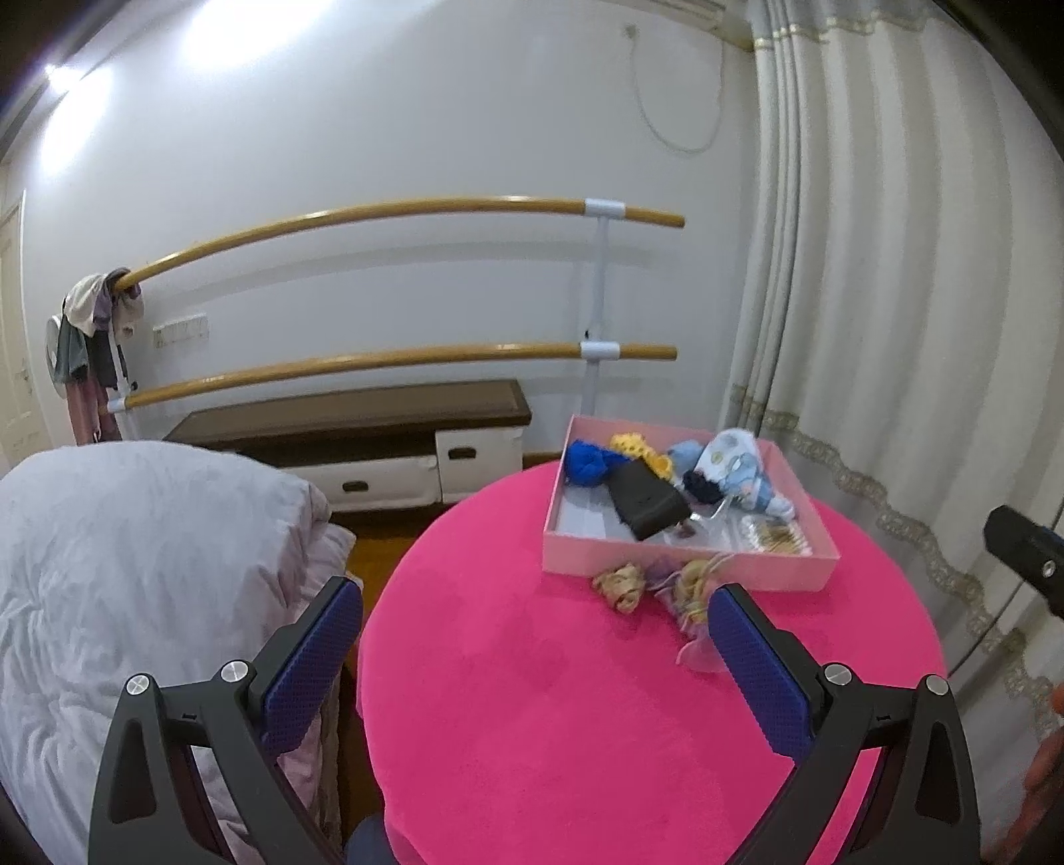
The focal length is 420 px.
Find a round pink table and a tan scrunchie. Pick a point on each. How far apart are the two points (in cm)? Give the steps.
Round pink table: pixel (566, 718), depth ≈ 24.3 cm
Tan scrunchie: pixel (618, 585), depth ≈ 32.8 cm
Gap across the image ≈ 8.6 cm
Depth gap = 32.8 - 24.3 = 8.5 cm
Straight-line distance = √(gap across the image² + depth gap²) = √(8.6² + 8.5²) = 12.1 cm
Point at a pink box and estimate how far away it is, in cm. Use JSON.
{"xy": [632, 553], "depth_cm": 34.6}
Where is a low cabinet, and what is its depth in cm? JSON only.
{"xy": [372, 432], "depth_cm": 123.3}
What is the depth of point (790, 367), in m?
1.239
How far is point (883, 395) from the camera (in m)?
0.858
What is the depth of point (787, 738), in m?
0.059
